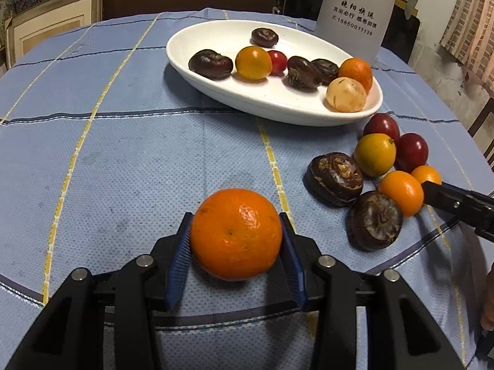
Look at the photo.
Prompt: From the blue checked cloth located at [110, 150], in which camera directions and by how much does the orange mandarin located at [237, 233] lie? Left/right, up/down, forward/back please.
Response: 9.9 cm to the right, 4.0 cm down, 6.7 cm back

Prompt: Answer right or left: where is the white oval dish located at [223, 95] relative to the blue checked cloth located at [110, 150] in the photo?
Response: right

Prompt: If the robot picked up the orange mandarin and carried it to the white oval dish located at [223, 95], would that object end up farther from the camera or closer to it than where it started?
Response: farther

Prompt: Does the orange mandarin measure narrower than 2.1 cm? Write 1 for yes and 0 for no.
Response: 0

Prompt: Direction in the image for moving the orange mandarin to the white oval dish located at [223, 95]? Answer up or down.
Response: up

